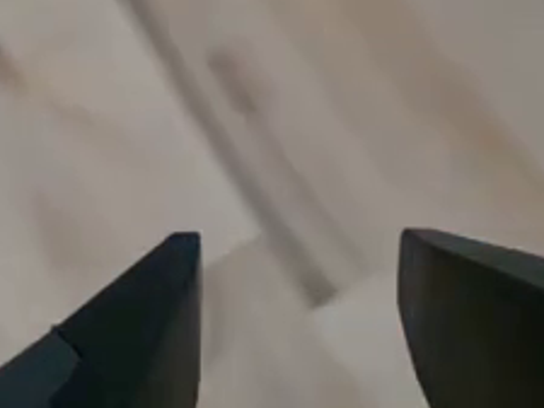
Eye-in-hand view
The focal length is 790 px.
Q: Does the camera see point 66,389 at a greater distance than point 245,76?
A: no
